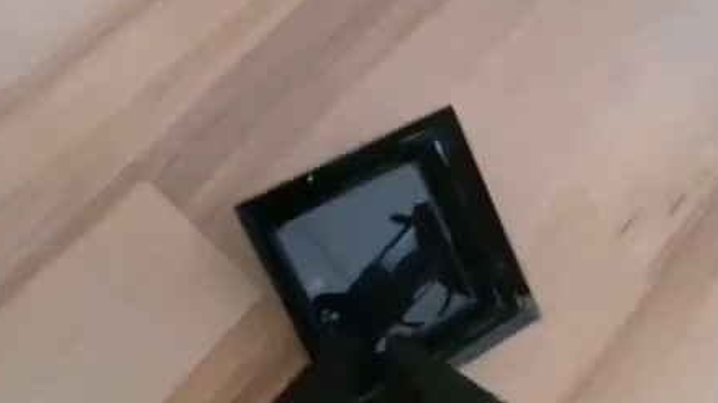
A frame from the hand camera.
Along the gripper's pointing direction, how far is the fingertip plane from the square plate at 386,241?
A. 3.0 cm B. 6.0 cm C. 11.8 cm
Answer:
A
